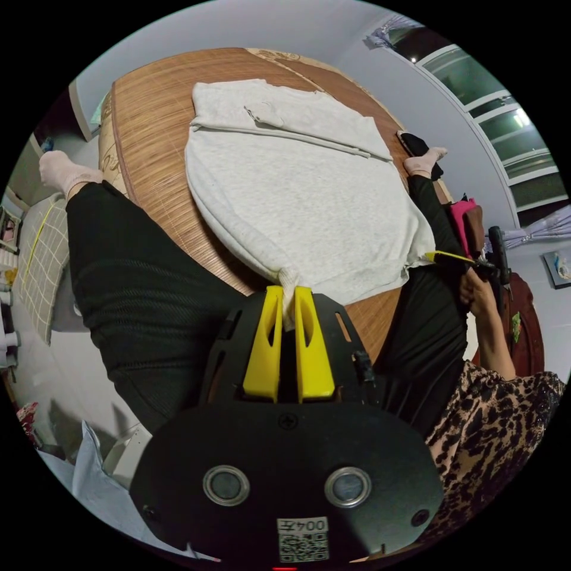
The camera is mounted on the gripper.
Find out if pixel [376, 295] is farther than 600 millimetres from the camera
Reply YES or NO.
NO
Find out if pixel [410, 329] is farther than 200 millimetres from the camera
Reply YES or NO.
YES
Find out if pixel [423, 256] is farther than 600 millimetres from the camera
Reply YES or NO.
NO
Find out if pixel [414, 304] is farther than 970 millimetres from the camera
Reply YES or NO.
NO
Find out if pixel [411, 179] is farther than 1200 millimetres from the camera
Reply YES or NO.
NO
